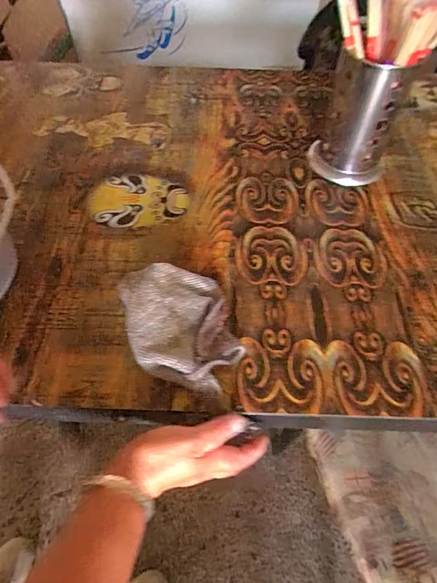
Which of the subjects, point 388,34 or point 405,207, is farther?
point 405,207

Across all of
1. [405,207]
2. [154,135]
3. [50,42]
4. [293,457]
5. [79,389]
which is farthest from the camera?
[50,42]

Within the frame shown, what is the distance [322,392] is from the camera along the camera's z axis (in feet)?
1.286

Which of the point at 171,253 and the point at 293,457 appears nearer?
the point at 171,253

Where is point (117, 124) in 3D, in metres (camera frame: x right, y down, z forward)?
(-0.173, -0.287, 0.658)

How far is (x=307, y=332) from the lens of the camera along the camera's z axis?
0.431 metres

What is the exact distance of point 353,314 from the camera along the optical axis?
1.463 feet

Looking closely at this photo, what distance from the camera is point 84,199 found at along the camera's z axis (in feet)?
1.804

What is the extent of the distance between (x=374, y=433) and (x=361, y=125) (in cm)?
49.3

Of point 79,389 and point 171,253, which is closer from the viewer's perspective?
point 79,389

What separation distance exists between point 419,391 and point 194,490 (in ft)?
2.621

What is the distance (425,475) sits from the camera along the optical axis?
631mm

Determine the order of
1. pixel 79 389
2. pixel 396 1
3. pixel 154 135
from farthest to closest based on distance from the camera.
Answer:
pixel 154 135, pixel 396 1, pixel 79 389

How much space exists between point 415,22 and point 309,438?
1.947 ft

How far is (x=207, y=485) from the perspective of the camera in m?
1.019

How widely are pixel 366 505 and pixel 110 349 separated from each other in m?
0.478

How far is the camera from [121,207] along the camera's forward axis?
538mm

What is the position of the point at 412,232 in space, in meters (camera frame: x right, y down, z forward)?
(0.268, -0.082, 0.530)

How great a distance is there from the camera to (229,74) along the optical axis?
794mm

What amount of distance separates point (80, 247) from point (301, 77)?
577 mm

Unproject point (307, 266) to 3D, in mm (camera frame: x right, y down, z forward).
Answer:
(114, -32, 489)

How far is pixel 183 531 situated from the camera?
37.69 inches

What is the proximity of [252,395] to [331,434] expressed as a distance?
1.110 ft
